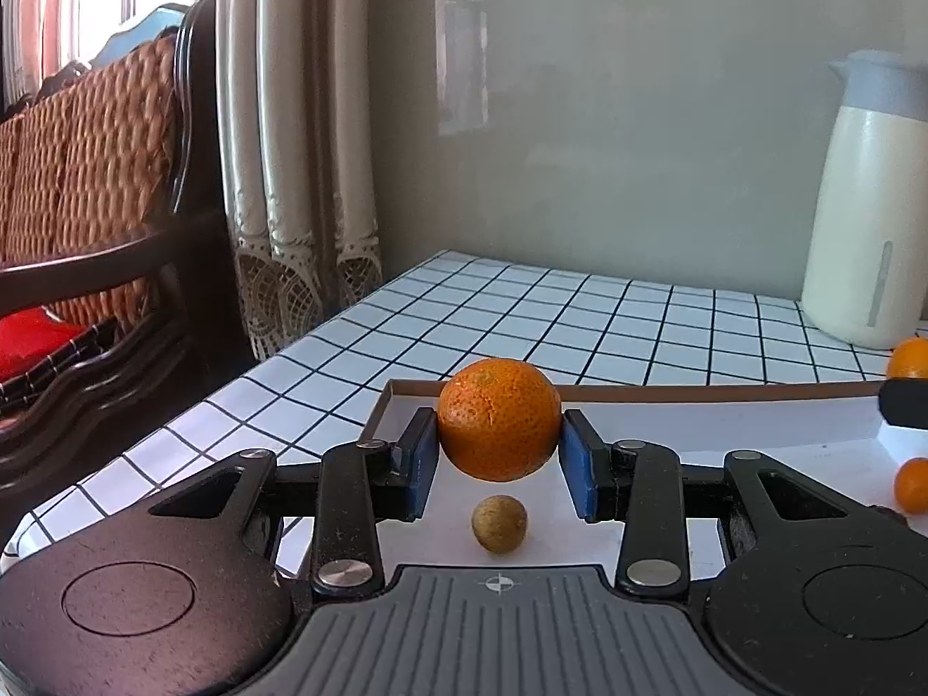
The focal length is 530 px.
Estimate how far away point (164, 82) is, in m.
0.62
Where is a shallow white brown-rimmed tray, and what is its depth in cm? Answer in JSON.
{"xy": [830, 432], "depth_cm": 28.7}
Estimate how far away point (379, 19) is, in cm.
62.1
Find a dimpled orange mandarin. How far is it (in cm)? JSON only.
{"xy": [498, 410], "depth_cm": 14.1}
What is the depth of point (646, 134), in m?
0.55
